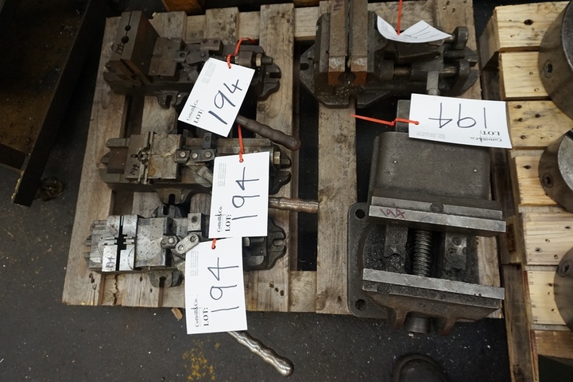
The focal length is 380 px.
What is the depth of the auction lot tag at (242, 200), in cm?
55.9
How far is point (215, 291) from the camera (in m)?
0.542
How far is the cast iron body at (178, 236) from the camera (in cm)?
60.9
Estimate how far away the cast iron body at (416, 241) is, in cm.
54.4
